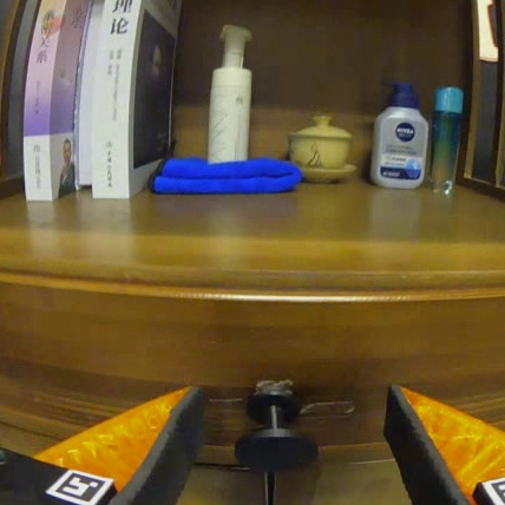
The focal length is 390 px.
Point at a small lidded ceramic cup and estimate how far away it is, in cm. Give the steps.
Position in the image: (321, 148)
Edges: (286, 153), (353, 145)
Apparent span = √((353 − 286)² + (153 − 145)²) = 67 px
Physical span ≈ 7.3 cm
Distance = focal length × physical span / apparent span = 390 × 7.3 / 67 = 42.5 cm
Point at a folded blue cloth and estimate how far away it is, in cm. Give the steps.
Position in the image: (227, 176)
Edges: (155, 176), (301, 176)
Apparent span = 301 − 155 = 146 px
Physical span ≈ 13.2 cm
Distance = focal length × physical span / apparent span = 390 × 13.2 / 146 = 35.3 cm
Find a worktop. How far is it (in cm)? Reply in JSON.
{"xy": [274, 238], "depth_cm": 21.6}
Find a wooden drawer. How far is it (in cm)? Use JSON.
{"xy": [274, 351], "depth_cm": 16.3}
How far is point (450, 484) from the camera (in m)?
0.074
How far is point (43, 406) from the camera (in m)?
0.166
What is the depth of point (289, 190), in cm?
36.5
